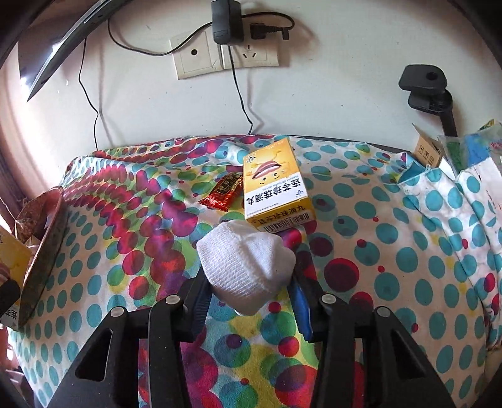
For the dotted cloth @ (373, 249) to be centred across the width of the image, it must move to the left.
For the yellow medicine box @ (278, 203) to get to the dotted cloth @ (373, 249), it must be dragged across the image to the right.
In the image, the dotted cloth @ (373, 249) is, relative to the small red packet, on the right.
